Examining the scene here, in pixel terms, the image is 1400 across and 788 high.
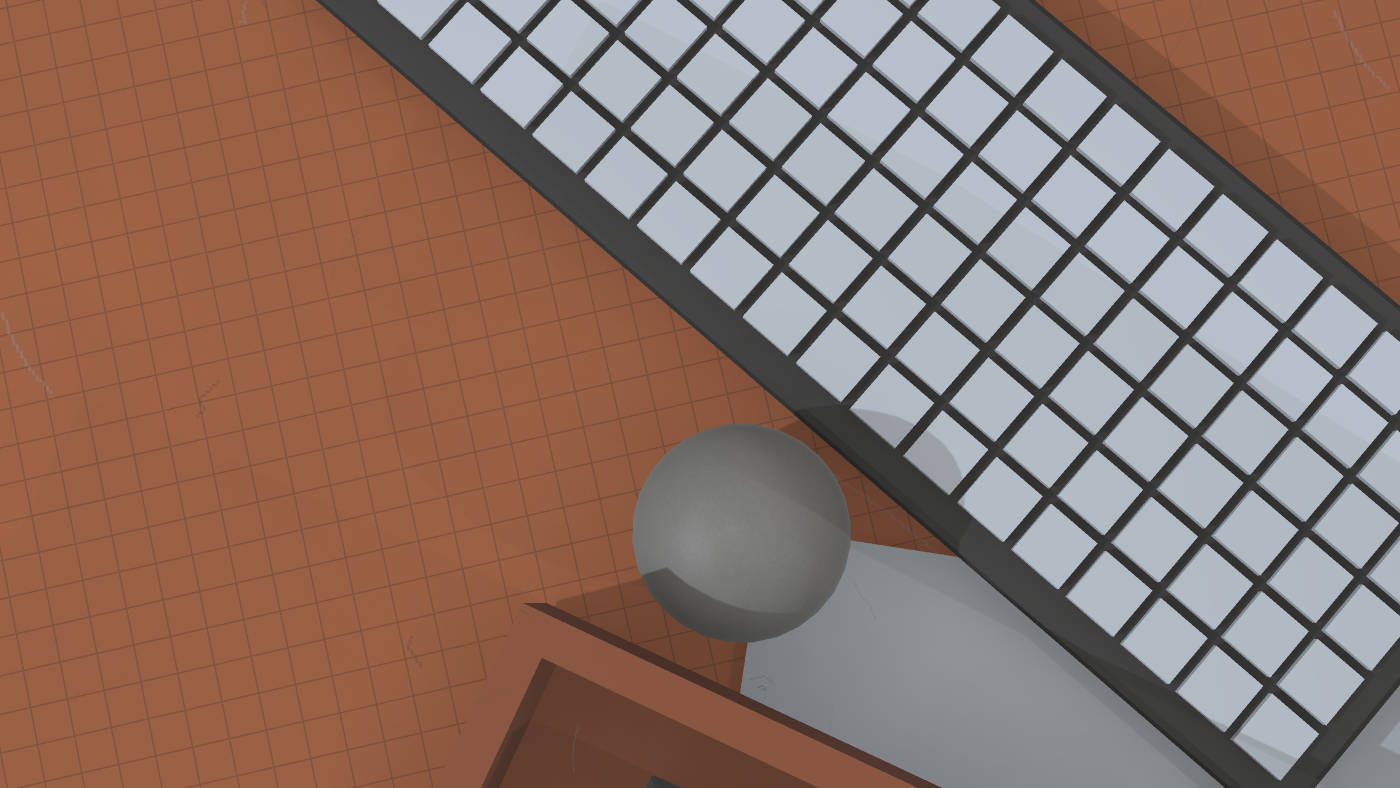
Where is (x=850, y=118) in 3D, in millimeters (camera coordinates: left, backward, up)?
(-41, -526, 75)

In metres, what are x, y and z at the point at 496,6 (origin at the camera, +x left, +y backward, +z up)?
(0.056, -0.530, 0.106)

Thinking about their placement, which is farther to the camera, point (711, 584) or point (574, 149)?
point (574, 149)

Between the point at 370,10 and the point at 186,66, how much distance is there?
0.191 ft

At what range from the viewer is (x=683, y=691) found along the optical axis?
45.2cm

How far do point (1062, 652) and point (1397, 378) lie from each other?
0.380 ft

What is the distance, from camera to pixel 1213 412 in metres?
0.52

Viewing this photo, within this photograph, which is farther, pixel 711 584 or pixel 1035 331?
pixel 1035 331

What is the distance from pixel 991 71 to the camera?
52.8 cm

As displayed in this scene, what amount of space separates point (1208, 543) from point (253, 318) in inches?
10.58

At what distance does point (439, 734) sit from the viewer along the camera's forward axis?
52.7cm

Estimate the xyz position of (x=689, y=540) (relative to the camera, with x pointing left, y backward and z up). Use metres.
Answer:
(0.003, -0.478, -0.036)

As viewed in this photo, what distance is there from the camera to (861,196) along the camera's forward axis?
0.52 m

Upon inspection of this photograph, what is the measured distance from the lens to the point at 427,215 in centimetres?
54.3

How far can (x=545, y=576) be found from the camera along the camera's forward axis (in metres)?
0.53

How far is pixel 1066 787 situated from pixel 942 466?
0.309 feet

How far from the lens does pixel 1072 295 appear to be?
1.710 ft

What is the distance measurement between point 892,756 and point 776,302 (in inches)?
5.00

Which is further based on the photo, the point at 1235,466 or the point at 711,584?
the point at 1235,466

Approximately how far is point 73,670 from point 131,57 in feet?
0.57

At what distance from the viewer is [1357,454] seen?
0.52m
